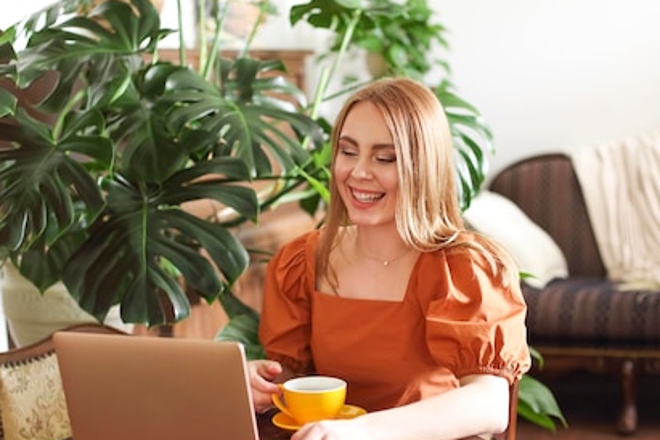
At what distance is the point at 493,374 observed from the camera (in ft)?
6.65

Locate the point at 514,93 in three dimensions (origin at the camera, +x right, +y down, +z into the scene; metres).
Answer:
(0.75, -0.51, 5.55)

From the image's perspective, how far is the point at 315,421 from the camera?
6.22ft

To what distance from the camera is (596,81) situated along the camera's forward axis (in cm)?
542

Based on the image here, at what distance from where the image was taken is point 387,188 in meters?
2.11

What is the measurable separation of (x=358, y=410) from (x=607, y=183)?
11.0ft

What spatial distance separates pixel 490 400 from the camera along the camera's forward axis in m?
1.97

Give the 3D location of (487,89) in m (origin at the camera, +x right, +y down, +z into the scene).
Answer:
(0.64, -0.53, 5.59)

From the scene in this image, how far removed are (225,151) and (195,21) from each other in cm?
212

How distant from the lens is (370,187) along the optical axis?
2112 millimetres

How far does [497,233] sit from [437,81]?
1055 millimetres

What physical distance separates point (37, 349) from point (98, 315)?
154mm

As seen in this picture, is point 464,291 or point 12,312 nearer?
point 464,291

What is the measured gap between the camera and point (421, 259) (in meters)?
2.16

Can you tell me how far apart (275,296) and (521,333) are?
0.42 meters

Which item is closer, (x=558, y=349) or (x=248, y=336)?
(x=248, y=336)

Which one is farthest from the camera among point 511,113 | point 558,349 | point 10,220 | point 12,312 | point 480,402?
point 511,113

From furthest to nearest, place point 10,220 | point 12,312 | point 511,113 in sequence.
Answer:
point 511,113 → point 12,312 → point 10,220

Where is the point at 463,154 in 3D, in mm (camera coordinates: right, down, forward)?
(312, -152, 3207)

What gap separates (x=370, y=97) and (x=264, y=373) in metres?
0.46

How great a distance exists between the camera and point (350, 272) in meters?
2.21

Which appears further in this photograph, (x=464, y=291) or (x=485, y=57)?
(x=485, y=57)

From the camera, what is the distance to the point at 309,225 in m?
4.90
